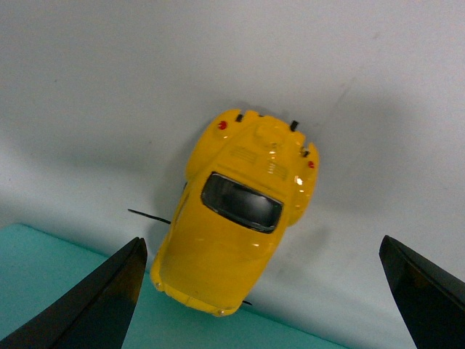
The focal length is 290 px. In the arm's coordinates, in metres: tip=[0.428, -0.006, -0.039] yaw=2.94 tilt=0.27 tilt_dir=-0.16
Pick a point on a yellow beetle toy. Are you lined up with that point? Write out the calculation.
Yellow beetle toy: at (240, 219)
Where the gripper would land: (257, 239)
Gap right in the picture ~ -0.005 m
Gap up in the picture ~ 0.013 m
Picture right, in the arm's axes = (cos(yaw), sin(yaw)) = (cos(2.94), sin(2.94)) = (-0.980, 0.200)
Picture up, in the arm's axes = (-sin(yaw), cos(yaw)) = (-0.200, -0.980)
Move = gap right * picture right + gap up * picture up = -0.005 * (-0.980, 0.200) + 0.013 * (-0.200, -0.980) = (0.002, -0.014) m
New position = tip + move = (0.428, -0.006) + (0.002, -0.014) = (0.430, -0.020) m
Length of the move = sqrt(0.002**2 + (-0.014)**2) = 0.014 m
Lined up (within 0.02 m)? 0.014 < 0.02, so yes
